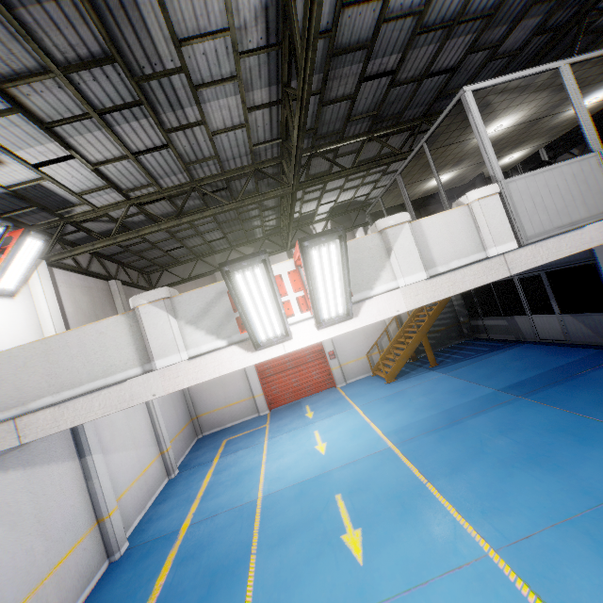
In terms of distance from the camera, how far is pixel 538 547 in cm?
437

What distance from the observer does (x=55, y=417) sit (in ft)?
14.5

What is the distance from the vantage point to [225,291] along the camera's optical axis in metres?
4.77

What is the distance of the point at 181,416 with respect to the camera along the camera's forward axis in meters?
14.5

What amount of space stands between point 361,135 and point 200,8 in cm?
611

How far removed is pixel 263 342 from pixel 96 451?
676 centimetres

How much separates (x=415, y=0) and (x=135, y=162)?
6804 mm

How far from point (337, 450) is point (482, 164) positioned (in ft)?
34.0

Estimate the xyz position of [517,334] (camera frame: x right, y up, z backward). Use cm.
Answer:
(1004, -155, -1400)

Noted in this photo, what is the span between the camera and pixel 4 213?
7.69 meters

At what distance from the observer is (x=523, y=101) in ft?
21.2

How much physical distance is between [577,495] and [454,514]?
1972mm

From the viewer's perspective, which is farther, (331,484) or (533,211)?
(331,484)

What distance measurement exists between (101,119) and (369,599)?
9.41 metres

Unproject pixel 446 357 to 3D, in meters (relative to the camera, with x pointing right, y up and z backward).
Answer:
(7.30, -2.83, -15.21)

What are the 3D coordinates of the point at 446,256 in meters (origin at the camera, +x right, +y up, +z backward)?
(2.47, 0.76, -5.15)

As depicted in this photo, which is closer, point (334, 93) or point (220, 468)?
point (334, 93)

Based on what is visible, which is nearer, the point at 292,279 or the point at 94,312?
the point at 292,279

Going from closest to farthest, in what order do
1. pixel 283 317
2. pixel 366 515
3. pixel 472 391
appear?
pixel 283 317, pixel 366 515, pixel 472 391

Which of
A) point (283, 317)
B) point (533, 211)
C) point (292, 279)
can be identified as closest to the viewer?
point (283, 317)

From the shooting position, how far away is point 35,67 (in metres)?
4.62

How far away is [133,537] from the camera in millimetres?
8273

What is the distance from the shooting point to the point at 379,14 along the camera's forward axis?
5668 mm
